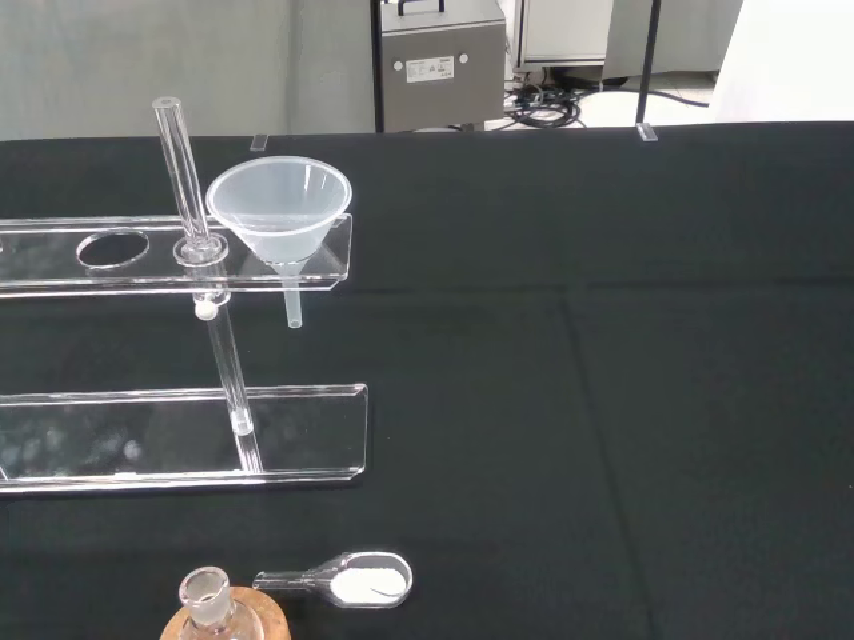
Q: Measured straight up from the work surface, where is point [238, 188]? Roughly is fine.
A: Measured up from the work surface, point [238, 188] is at 22 centimeters.
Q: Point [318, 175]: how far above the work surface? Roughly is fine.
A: Measured up from the work surface, point [318, 175] is at 22 centimeters.
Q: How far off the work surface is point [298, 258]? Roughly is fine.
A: Measured up from the work surface, point [298, 258] is at 19 centimeters.
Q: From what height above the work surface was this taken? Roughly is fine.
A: The camera is 50 centimeters above the work surface.
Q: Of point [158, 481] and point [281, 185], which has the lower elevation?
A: The one that's lower is point [158, 481].
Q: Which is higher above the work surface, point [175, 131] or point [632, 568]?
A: Of point [175, 131] and point [632, 568], point [175, 131] is higher.
